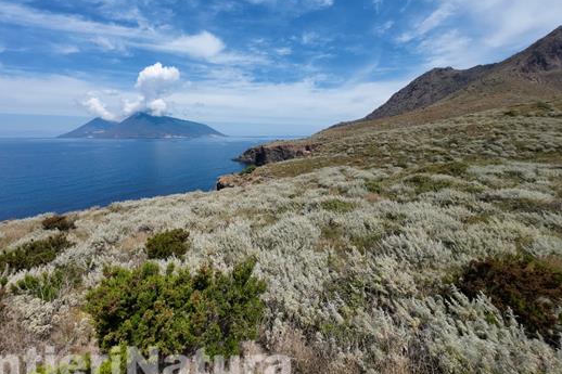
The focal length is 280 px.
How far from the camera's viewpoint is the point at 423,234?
583cm

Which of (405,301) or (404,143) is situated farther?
(404,143)

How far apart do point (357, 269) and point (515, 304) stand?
74.1 inches

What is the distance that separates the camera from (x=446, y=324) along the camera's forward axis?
2.99 meters

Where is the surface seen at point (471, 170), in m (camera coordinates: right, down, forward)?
(9.61, -0.75, 15.43)

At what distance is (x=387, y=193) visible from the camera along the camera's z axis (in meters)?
12.7

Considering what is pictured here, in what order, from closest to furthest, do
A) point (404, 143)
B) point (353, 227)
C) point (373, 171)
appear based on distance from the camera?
point (353, 227)
point (373, 171)
point (404, 143)

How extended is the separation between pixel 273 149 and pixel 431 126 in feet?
126

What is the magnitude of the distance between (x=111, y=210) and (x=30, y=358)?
14.3 m

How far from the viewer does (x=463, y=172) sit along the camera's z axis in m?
15.4

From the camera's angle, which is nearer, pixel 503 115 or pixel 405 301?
pixel 405 301

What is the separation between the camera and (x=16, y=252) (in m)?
5.80

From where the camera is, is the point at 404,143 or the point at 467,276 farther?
the point at 404,143

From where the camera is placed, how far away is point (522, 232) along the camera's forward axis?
20.0 feet

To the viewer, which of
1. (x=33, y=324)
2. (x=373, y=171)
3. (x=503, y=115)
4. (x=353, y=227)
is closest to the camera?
(x=33, y=324)

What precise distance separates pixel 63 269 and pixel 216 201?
951cm

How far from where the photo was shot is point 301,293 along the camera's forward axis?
4.19 meters

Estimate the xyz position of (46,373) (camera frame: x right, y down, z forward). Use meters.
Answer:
(-1.95, 1.55, 2.08)

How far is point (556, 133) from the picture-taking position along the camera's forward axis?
85.9 feet

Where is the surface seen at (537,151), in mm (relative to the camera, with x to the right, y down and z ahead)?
(18371, -2465, 22366)

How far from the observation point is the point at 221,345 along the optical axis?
9.92 feet

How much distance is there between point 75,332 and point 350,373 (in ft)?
11.0

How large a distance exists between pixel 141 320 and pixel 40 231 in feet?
34.8
